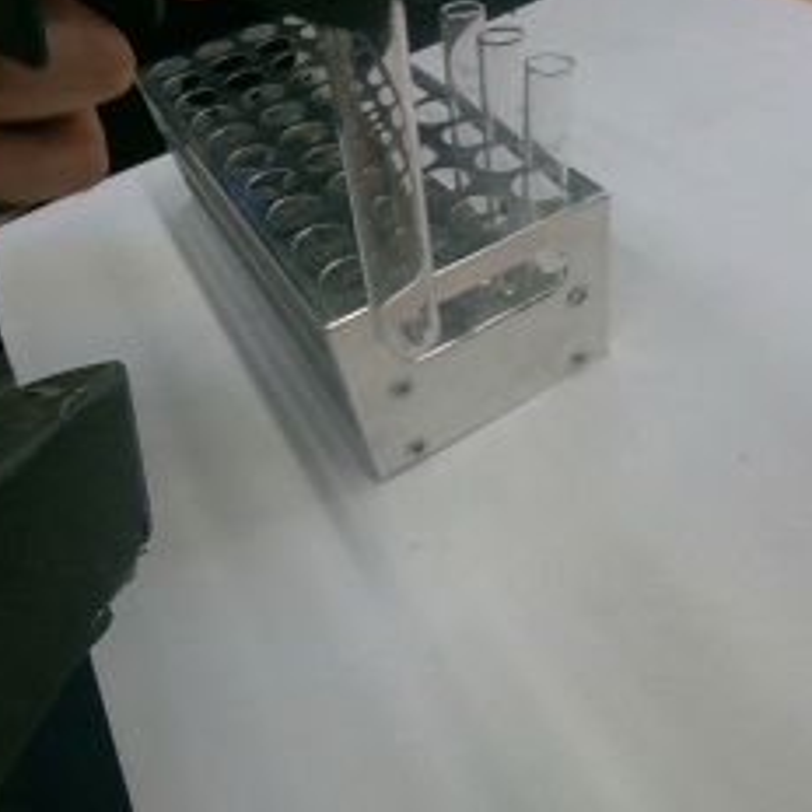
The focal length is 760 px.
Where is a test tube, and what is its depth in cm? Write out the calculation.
Pixel: (551, 68)
Edge pixels: (546, 212), (551, 54)
Span in the image = sqrt((551 - 546)**2 + (212 - 54)**2) = 158 px
Actual span ~ 4.6 cm
Distance from the camera = focal length * actual span / span in the image = 760 * 4.6 / 158 = 22.1 cm
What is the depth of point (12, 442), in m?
0.068
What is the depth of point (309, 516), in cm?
26.5
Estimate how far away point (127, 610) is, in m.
0.251
